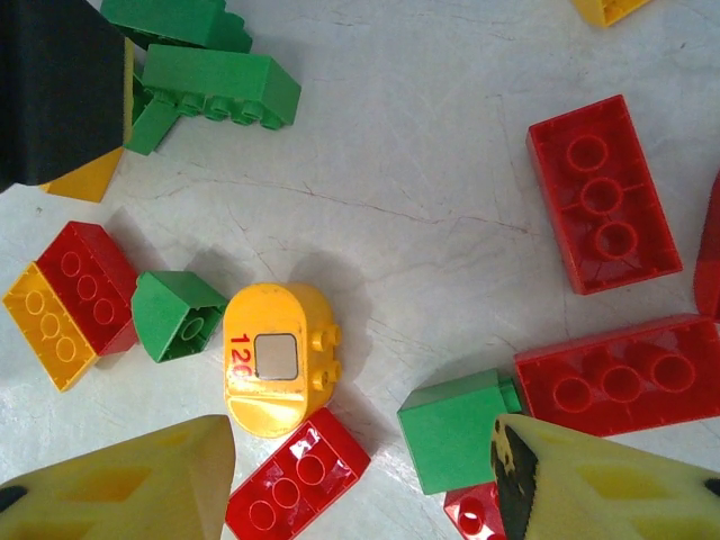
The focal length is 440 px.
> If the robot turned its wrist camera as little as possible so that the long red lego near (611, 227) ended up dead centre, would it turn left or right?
right
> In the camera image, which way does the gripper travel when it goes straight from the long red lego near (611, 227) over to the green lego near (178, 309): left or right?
left
